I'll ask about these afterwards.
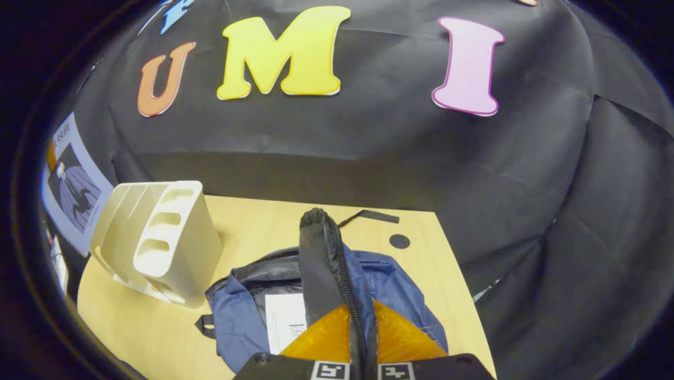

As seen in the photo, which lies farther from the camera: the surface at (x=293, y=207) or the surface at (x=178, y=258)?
surface at (x=293, y=207)
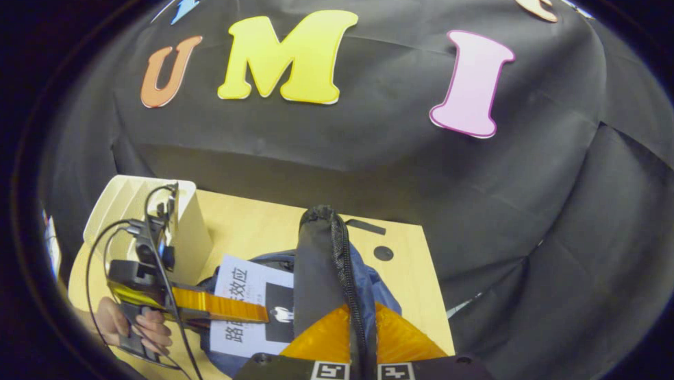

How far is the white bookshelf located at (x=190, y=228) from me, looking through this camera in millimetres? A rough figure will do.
412
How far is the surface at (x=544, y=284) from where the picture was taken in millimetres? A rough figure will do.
398
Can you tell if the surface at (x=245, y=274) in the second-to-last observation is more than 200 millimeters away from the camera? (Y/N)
Y
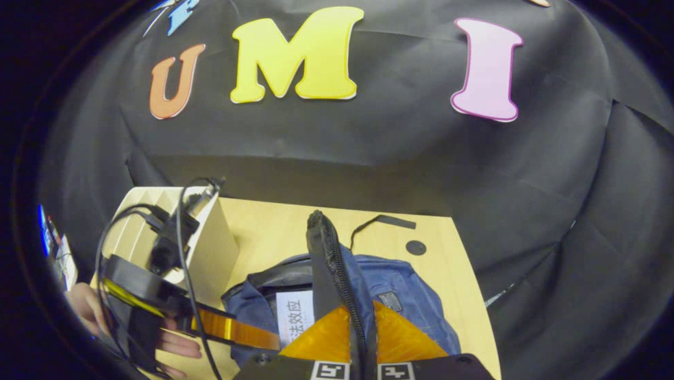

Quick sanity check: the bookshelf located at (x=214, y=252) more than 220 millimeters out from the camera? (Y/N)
Y
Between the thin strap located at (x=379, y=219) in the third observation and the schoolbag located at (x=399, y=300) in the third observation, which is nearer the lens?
schoolbag
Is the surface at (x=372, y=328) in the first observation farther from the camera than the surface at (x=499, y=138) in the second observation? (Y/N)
N
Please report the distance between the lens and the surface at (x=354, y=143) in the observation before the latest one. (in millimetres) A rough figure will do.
551
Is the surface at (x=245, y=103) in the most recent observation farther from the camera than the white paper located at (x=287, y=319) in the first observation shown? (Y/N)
Y
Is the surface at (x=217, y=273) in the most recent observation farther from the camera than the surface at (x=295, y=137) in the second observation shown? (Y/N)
N
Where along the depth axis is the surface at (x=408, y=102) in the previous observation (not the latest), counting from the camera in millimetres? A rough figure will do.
470
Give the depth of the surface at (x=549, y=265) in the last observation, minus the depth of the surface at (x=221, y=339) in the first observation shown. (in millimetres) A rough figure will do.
205
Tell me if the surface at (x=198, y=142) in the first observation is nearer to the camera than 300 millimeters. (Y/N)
N
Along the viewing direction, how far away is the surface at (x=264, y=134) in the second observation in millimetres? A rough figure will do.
585
